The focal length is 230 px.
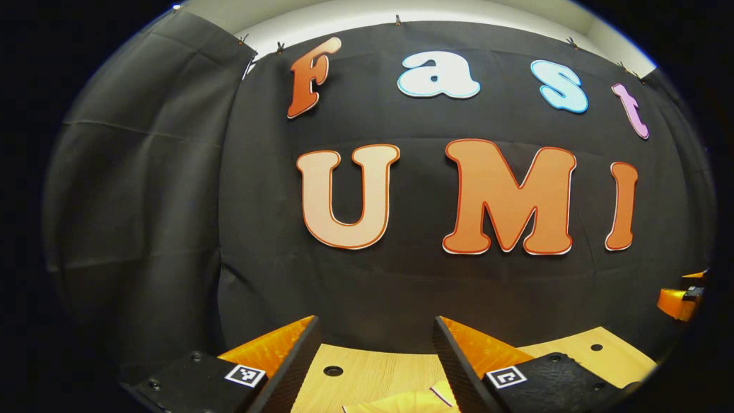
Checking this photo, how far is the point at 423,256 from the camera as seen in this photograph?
0.55 m

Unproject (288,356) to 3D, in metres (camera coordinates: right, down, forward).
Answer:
(-0.043, 0.087, 0.088)

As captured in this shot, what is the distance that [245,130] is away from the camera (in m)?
0.72

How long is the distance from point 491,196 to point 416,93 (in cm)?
38.7

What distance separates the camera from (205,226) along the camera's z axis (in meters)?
0.61

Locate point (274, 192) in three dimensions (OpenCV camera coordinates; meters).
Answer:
(-0.312, -0.056, 0.720)

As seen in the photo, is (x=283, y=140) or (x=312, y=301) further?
(x=283, y=140)

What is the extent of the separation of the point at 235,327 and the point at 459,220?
823 millimetres

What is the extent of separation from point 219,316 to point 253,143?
70.8 centimetres

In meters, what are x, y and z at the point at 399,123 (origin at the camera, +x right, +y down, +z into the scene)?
(0.086, -0.263, 0.585)

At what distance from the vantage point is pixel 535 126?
1.407 ft

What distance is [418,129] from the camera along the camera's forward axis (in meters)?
0.56

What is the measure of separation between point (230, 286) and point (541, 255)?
0.94 meters

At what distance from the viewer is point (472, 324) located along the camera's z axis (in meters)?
0.50

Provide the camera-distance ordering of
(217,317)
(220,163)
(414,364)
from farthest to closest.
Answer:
(220,163)
(217,317)
(414,364)

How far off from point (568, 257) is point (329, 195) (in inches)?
27.77

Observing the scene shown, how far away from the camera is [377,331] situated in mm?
589

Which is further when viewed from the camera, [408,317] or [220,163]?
[220,163]

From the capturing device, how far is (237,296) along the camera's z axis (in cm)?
62.6

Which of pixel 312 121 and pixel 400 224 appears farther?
pixel 312 121

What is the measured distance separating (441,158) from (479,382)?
1.791ft

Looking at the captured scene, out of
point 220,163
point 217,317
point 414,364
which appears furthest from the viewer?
point 220,163

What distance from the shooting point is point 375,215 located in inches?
23.46
